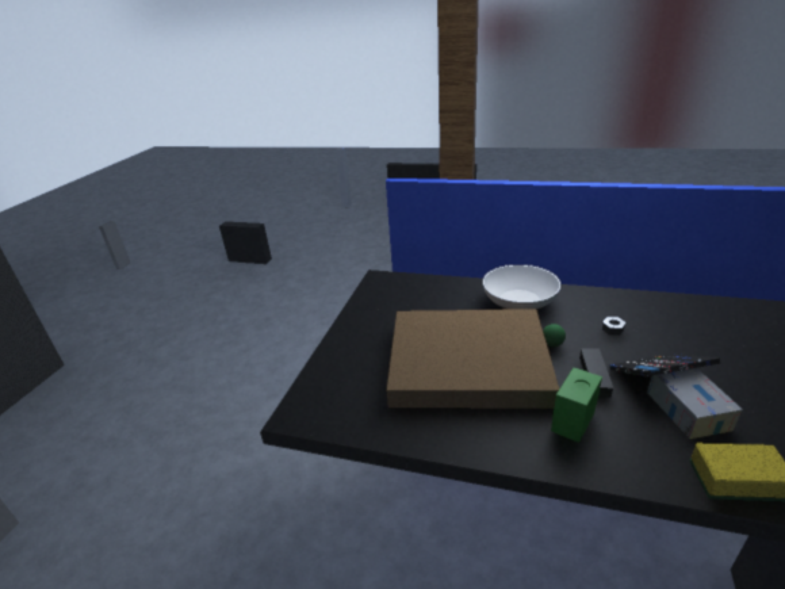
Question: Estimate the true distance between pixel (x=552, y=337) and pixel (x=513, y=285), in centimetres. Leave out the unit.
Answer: 21.9

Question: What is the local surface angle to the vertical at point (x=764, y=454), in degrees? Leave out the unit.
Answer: 90

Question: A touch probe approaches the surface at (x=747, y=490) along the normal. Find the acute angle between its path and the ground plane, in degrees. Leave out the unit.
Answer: 0

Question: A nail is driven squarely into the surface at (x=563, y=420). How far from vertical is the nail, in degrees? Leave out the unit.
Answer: 90

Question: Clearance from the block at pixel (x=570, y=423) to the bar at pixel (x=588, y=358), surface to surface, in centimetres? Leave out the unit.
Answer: 3.1

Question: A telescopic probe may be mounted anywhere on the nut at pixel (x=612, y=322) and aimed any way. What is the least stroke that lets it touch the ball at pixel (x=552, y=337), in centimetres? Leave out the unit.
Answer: 8.5

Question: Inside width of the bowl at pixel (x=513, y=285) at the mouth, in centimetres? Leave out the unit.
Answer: 14.3

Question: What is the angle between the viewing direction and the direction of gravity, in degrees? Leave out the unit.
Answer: 60

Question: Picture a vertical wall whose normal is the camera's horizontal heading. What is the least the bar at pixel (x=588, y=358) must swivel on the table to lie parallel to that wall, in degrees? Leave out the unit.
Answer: 83

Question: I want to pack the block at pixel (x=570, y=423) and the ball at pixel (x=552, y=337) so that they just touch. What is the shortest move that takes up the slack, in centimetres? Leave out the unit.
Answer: 12.8

